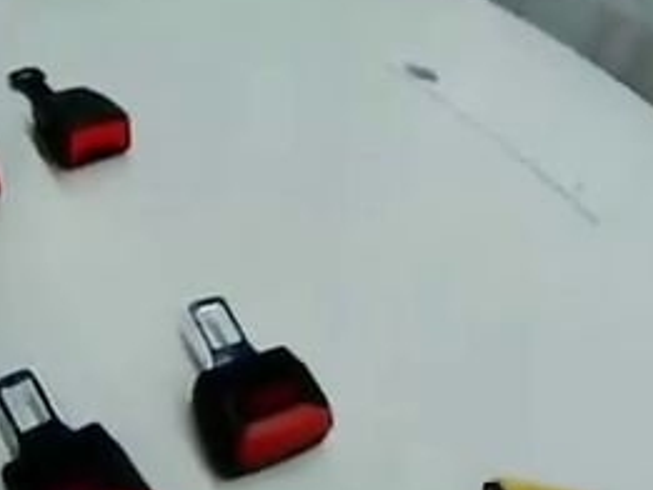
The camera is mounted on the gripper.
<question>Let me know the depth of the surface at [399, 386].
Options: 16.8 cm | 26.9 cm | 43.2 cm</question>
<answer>26.9 cm</answer>
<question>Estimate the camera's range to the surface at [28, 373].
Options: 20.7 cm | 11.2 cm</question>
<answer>20.7 cm</answer>
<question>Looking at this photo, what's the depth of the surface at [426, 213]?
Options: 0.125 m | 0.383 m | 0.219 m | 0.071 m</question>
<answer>0.383 m</answer>
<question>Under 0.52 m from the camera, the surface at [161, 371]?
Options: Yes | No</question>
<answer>Yes</answer>
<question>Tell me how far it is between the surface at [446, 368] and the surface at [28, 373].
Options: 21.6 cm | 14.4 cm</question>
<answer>21.6 cm</answer>
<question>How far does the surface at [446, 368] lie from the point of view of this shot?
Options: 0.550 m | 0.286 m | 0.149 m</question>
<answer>0.286 m</answer>
